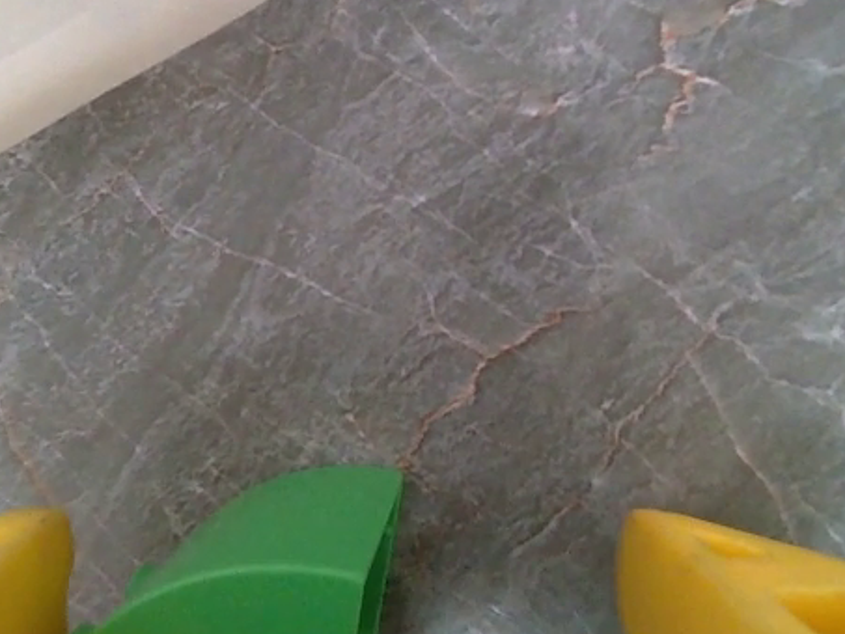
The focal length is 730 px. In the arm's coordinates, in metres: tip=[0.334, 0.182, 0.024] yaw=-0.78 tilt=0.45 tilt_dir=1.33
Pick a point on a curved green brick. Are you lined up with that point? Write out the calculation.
Curved green brick: pixel (254, 605)
Where the gripper would land: (348, 545)
Offset right in the image ≈ -0.004 m
Offset up in the image ≈ 0.003 m
Image right, in the arm's axes = (cos(yaw), sin(yaw)) = (cos(-0.78), sin(-0.78)) = (0.711, -0.703)
Image up, in the arm's axes = (-sin(yaw), cos(yaw)) = (0.703, 0.711)
Move = offset right · image right + offset up · image up = -0.004 · (0.711, -0.703) + 0.003 · (0.703, 0.711) = (-0.001, 0.005) m
Goal = tip + move = (0.334, 0.182) + (-0.001, 0.005) = (0.333, 0.187) m
Distance to move = √((-0.001)² + 0.005²) = 0.005 m
Lined up (within 0.02 m)? 0.005 < 0.02, so yes
